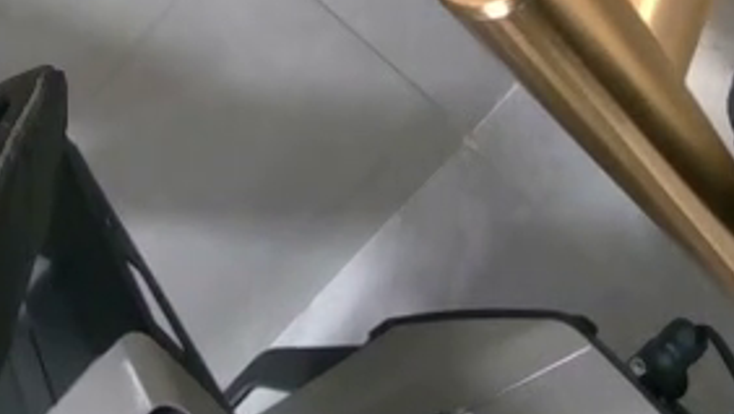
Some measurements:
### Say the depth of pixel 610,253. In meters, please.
In camera coordinates, pixel 610,253 has a depth of 0.808 meters.

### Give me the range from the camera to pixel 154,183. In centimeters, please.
Pixel 154,183 sits 75.6 centimeters from the camera.

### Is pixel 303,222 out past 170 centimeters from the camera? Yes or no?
No

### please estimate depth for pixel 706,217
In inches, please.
The z-distance from the camera to pixel 706,217 is 4.3 inches.

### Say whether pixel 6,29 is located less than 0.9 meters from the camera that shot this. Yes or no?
Yes

